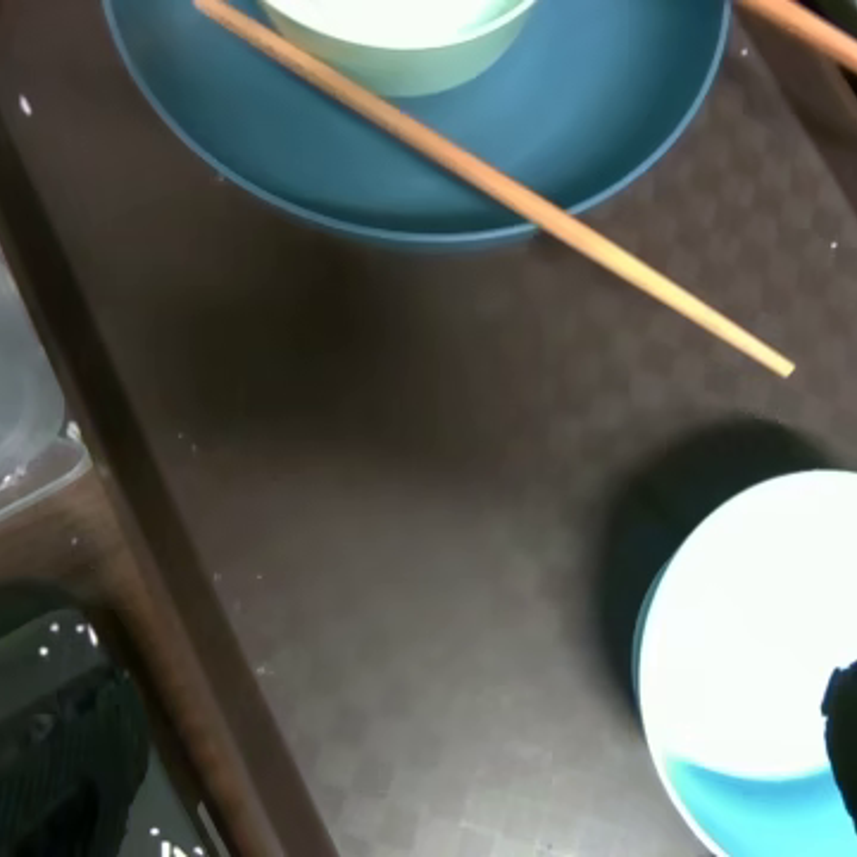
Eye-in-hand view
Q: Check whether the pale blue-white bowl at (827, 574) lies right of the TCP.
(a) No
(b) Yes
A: b
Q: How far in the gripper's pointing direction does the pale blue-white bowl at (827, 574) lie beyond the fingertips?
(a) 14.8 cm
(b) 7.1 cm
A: a
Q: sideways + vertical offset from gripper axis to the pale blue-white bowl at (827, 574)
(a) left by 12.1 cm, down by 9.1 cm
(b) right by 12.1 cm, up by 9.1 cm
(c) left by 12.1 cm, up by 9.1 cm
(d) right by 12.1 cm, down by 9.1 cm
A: d
